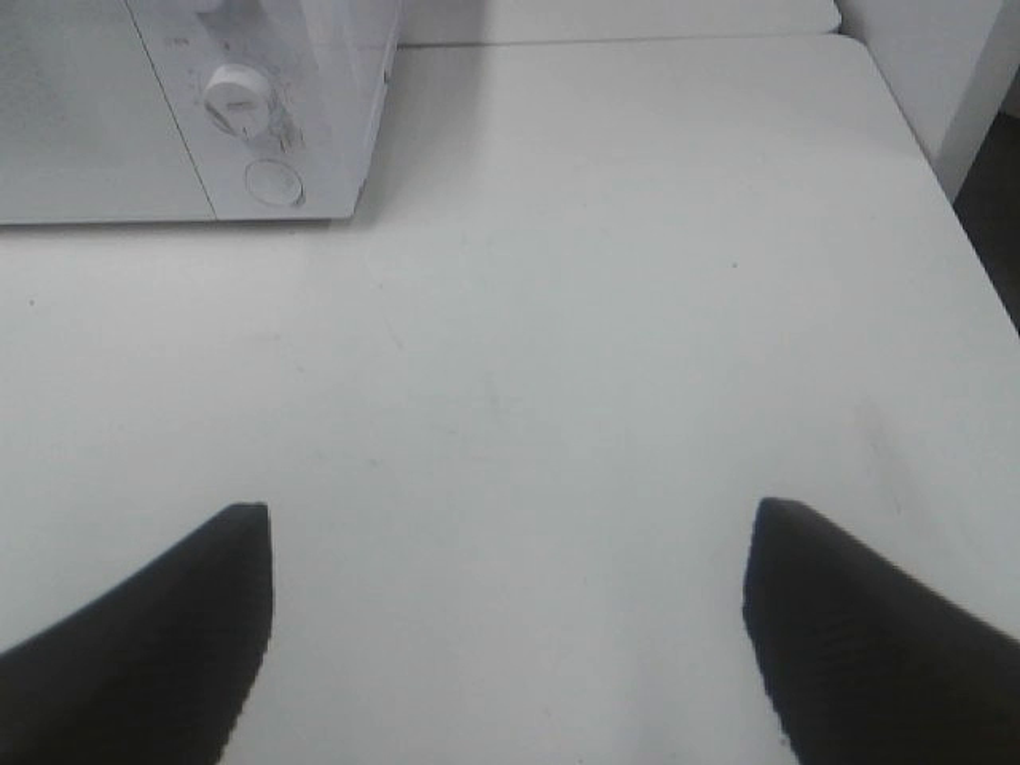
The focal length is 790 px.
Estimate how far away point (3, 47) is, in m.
0.44
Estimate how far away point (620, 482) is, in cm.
41.1
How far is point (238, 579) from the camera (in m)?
0.10
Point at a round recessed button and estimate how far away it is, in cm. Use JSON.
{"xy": [274, 184], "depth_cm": 50.9}
